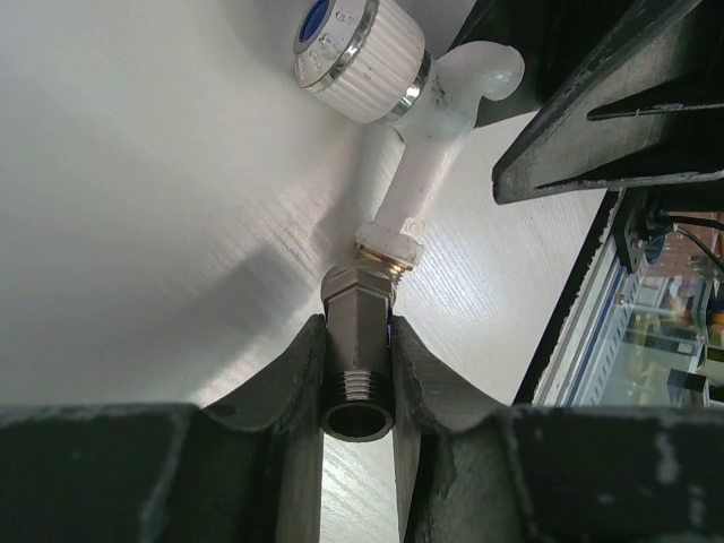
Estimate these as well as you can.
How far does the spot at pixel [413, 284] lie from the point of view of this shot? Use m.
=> Approximately 0.21 metres.
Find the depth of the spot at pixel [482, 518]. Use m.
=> Roughly 0.05 metres.
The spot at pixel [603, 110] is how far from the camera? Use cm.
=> Maybe 13 centimetres.
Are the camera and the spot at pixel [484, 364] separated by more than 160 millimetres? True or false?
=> true
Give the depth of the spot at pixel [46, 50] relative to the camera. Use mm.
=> Roughly 105 millimetres from the viewpoint.
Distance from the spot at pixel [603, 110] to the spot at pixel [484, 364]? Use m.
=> Roughly 0.17 metres.
